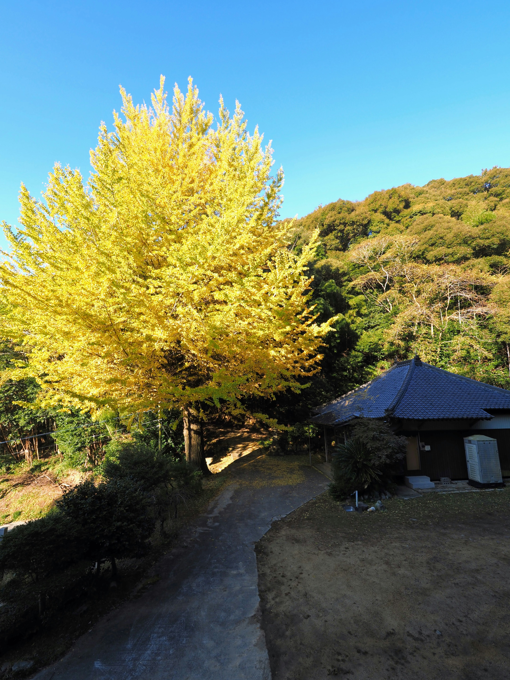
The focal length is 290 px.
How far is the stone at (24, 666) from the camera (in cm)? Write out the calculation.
Edge pixels: (11, 667), (34, 663)
Real size ≈ 27.5 cm
Size in the image = √((34 − 11)² + (667 − 663)²) = 23 px
Depth = focal length × real size ÷ size in the image = 290 × 27.5 ÷ 23 = 346.7 cm
